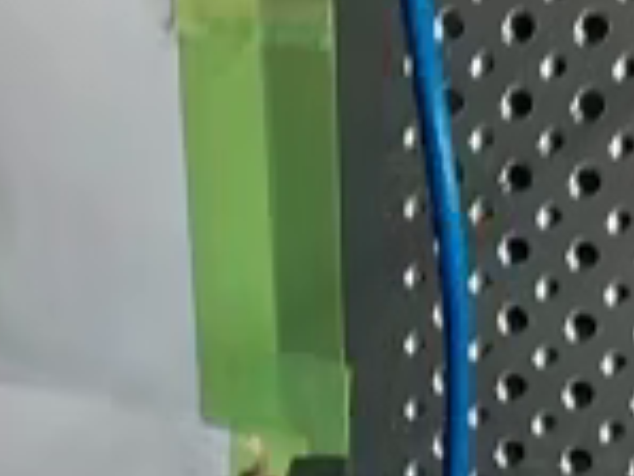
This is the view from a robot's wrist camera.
Please determine how far apart the surface at column 14, row 261 and the surface at column 619, row 295 are.
A) 0.202 m B) 0.096 m C) 0.139 m
A) 0.202 m
which of the surface at column 14, row 261 and the surface at column 499, row 354 does the camera see from farther away
A) the surface at column 14, row 261 B) the surface at column 499, row 354
A) the surface at column 14, row 261
What is the depth value of the surface at column 619, row 295?
A) 0.349 m B) 0.503 m
A) 0.349 m
How far is the surface at column 512, row 184 from where the picture was taken?
A) 0.505 m B) 0.360 m C) 0.257 m
B) 0.360 m
So how far away from us is the surface at column 457, row 70 in this picture?
A) 0.250 m B) 0.176 m C) 0.356 m
C) 0.356 m
From where this photo was taken, how far away is the surface at column 597, row 384?
A) 0.353 m B) 0.607 m
A) 0.353 m
Report the depth value at the surface at column 482, row 31.
A) 0.171 m B) 0.352 m C) 0.725 m
B) 0.352 m
